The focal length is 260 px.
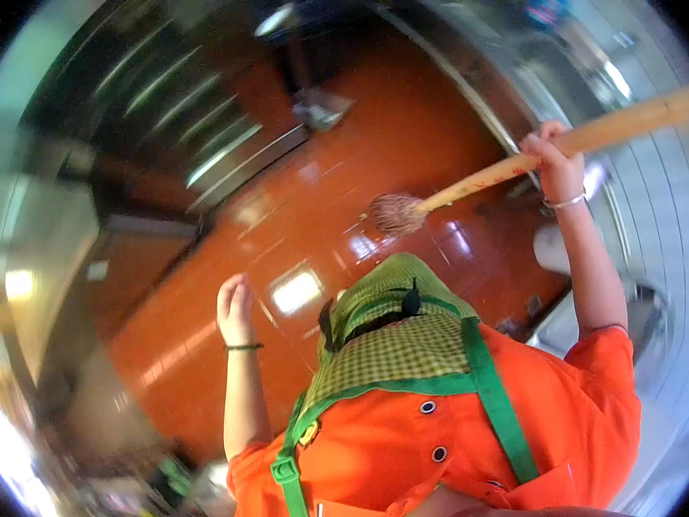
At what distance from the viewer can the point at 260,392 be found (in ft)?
1.193

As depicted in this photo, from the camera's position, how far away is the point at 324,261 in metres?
1.678

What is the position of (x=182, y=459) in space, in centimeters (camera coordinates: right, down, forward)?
(-123.5, 149.8, 126.9)

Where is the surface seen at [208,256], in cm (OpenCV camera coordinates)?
(-72.9, -1.7, 128.0)

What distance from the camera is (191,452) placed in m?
1.241

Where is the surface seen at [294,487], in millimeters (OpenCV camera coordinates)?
(-42, 190, 155)

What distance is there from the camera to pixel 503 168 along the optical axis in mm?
309

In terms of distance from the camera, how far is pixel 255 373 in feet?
1.210

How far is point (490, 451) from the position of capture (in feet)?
0.400

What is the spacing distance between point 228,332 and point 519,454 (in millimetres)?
393

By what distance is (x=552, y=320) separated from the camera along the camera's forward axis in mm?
1046

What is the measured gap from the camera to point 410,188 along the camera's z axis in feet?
5.917

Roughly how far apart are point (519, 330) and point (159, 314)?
2107mm

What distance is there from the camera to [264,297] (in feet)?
4.428
